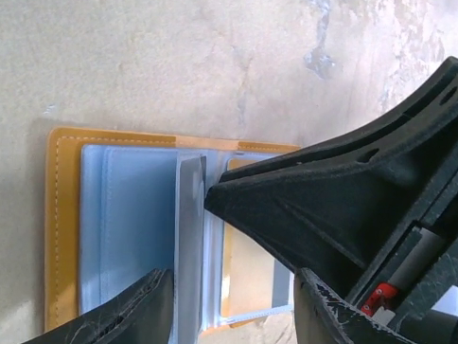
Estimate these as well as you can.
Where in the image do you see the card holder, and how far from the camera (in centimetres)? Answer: 61,234, 15 centimetres
